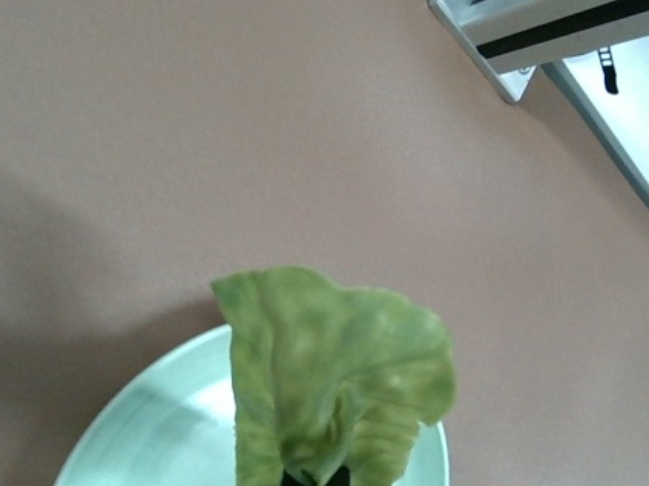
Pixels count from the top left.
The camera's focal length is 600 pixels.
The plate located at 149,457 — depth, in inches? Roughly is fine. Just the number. 9
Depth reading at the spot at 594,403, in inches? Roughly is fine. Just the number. 16
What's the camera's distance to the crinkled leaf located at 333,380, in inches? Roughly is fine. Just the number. 6
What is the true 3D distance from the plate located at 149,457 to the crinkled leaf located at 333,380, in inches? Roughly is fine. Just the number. 5
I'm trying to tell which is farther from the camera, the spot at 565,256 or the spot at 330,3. spot at 565,256
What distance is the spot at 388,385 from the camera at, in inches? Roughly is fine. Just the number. 6
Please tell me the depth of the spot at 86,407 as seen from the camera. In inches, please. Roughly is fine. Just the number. 9
